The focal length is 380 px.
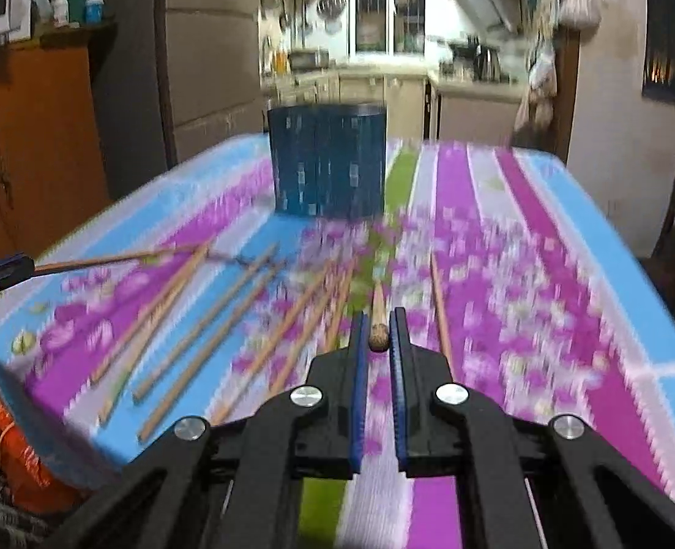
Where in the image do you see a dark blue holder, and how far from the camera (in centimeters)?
[327, 162], 42.4 centimeters

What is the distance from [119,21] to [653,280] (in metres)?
2.320

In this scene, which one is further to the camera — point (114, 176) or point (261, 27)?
point (261, 27)

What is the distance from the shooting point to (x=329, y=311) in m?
0.320

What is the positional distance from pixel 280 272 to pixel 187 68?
35.35 inches

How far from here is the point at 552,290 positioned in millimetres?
321

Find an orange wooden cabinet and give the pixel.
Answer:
(10, 135)

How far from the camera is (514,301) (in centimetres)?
31.3

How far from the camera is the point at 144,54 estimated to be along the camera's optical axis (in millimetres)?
839

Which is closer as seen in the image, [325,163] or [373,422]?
[373,422]

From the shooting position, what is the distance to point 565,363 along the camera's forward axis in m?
0.245

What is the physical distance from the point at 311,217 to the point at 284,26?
10.395ft

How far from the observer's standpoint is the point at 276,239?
430mm

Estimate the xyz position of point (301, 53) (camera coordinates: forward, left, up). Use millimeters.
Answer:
(2707, 341, 1798)

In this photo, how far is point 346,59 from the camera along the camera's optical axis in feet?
10.434

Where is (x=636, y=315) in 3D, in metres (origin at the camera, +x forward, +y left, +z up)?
(0.272, -0.280, -0.048)

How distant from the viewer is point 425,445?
63 mm

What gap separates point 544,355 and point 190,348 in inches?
10.99

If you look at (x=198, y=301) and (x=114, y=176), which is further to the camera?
(x=114, y=176)
